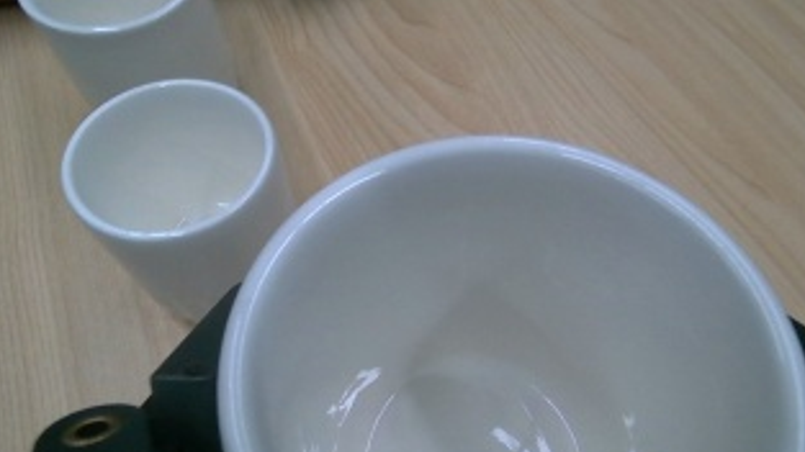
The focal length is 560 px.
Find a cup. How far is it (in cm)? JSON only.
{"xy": [531, 276], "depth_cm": 9.3}
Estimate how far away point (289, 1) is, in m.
0.307
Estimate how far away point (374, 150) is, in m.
0.258
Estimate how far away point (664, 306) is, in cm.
8.3
